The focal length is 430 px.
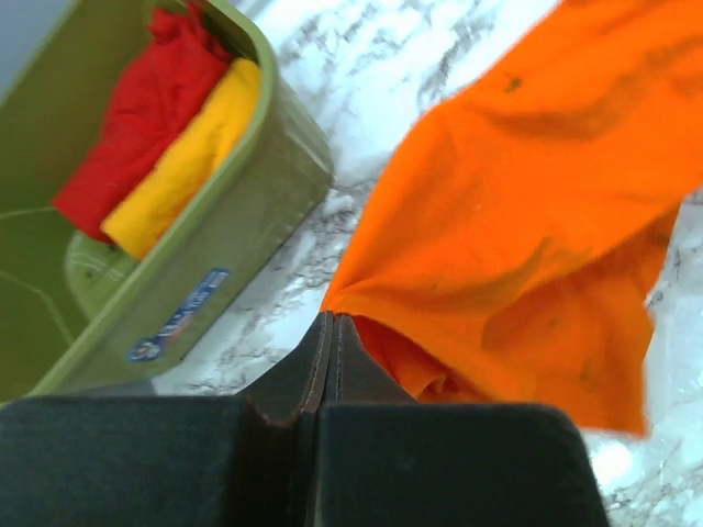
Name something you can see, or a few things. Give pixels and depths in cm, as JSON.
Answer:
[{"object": "yellow-orange t-shirt", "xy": [187, 160], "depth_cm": 41.2}, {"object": "red t-shirt", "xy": [143, 111], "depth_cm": 45.3}]

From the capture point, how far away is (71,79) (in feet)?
1.44

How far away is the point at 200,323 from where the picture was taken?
1.434 feet

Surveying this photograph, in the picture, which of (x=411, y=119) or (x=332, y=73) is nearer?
(x=411, y=119)

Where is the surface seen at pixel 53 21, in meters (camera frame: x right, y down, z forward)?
(-0.320, -0.263, 0.453)

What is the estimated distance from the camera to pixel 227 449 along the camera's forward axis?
0.04 m

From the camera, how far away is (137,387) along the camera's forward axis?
506 mm

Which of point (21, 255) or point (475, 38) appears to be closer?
point (475, 38)

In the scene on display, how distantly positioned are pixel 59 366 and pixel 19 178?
0.27 m

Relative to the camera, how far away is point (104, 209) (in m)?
0.46

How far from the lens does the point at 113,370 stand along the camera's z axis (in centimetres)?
38.4

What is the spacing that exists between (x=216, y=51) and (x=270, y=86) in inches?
6.24

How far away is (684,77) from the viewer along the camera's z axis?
28.9 cm

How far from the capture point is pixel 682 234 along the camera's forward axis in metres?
0.34

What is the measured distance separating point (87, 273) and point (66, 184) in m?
0.12

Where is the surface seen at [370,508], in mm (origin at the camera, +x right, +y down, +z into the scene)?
(1, 16, 29)

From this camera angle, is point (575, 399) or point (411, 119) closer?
point (575, 399)

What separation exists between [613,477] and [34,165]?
63.2cm
